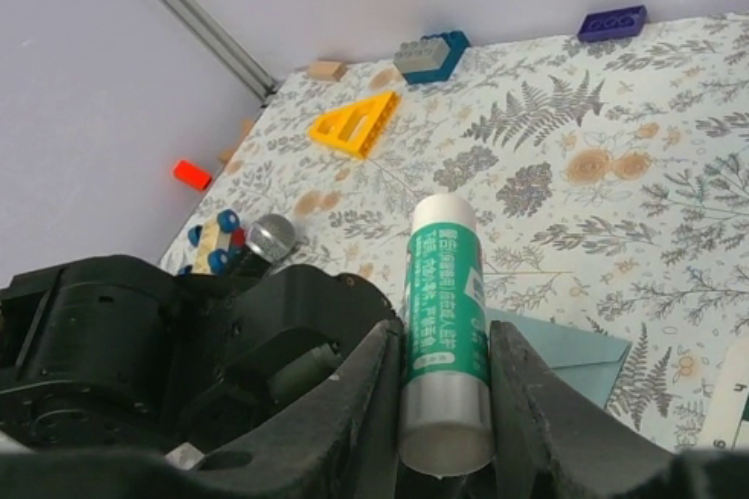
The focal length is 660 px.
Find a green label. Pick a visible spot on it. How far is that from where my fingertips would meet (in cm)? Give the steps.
Where the fingertips would meet: pixel (446, 334), depth ≈ 14.9 cm
Green label: pixel (446, 283), depth ≈ 15.0 cm
Ahead = object depth - fingertip depth = 15.0 - 14.9 = 0.1 cm
Right of the fingertips ≈ 0.0 cm
Down from the fingertips ≈ -1.1 cm
Total distance = √(ahead² + right² + down²) = √(0.1² + 0.0² + (-1.1)²) = 1.1 cm
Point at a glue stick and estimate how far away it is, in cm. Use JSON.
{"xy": [446, 428], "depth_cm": 12.3}
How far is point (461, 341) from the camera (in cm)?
13.7
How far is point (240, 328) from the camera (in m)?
0.29
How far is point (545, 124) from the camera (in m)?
0.64
